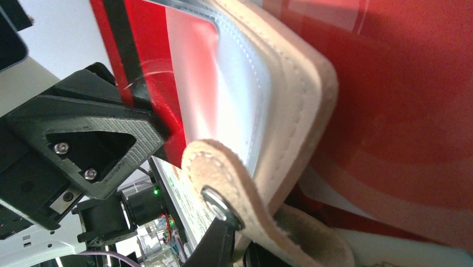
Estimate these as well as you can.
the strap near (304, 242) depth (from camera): 2.9 inches
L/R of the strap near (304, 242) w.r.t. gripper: right
